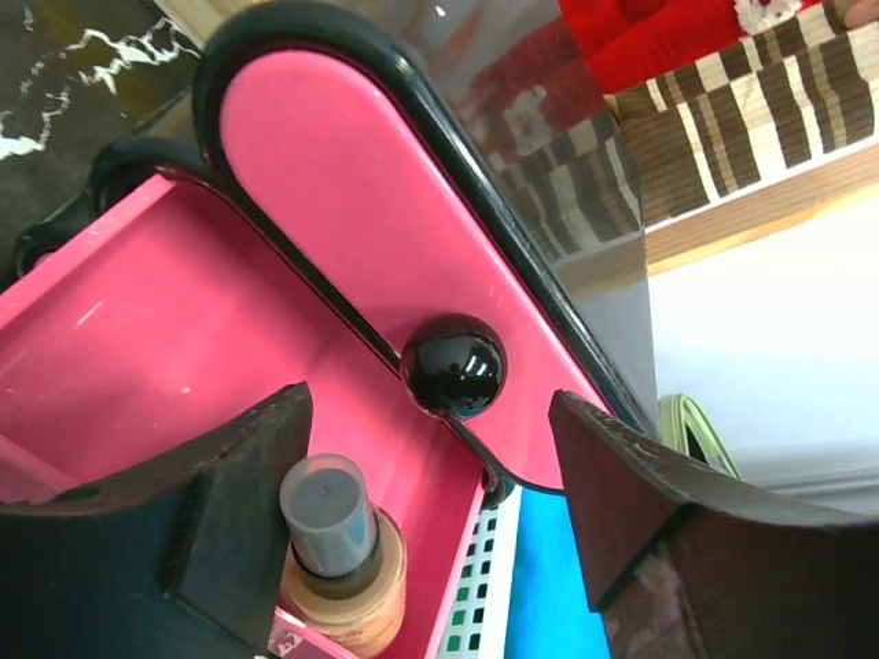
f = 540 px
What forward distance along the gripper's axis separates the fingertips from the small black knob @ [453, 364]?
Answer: 0.6 cm
